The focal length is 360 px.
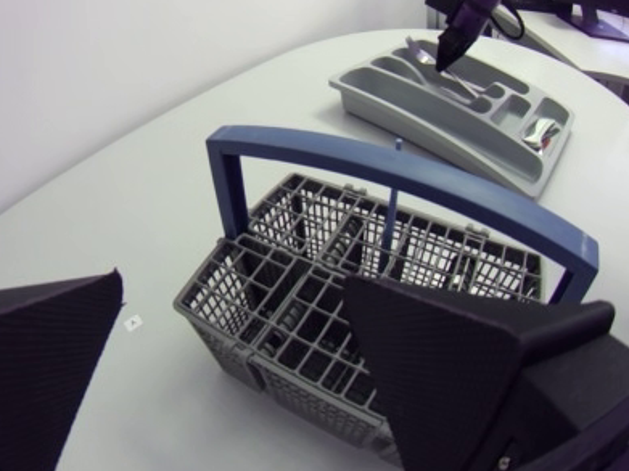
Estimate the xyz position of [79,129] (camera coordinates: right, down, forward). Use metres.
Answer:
(-0.409, -0.183, 0.525)

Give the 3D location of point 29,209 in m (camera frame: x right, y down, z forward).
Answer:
(-0.461, -0.030, 0.464)

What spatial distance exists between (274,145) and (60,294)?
123 millimetres

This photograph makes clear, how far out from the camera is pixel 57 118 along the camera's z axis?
0.480 metres

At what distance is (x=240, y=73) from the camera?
735 mm

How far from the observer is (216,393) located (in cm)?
29.6

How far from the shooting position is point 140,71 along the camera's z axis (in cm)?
55.8

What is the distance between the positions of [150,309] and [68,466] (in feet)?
0.636

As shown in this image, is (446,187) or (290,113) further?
(290,113)

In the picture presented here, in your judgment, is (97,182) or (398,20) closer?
(97,182)

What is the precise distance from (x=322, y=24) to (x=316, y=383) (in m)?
0.899

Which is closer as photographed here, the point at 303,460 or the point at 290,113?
the point at 303,460

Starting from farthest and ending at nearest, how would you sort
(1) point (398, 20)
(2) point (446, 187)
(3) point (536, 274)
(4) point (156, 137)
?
1. (1) point (398, 20)
2. (4) point (156, 137)
3. (3) point (536, 274)
4. (2) point (446, 187)

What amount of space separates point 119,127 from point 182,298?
0.514 meters

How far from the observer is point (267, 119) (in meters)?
0.575

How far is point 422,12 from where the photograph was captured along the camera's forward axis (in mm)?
1166

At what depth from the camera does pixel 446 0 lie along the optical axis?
44.8 cm

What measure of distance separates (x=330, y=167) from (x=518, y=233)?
0.086m

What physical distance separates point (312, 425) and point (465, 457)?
0.820ft

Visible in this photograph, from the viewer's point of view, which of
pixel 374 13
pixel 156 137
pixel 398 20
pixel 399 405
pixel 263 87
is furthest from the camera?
pixel 398 20

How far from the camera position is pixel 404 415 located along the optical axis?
0.080 m

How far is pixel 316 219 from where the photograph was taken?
27.4cm

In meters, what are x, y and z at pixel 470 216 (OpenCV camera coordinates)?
(0.063, -0.006, 0.137)
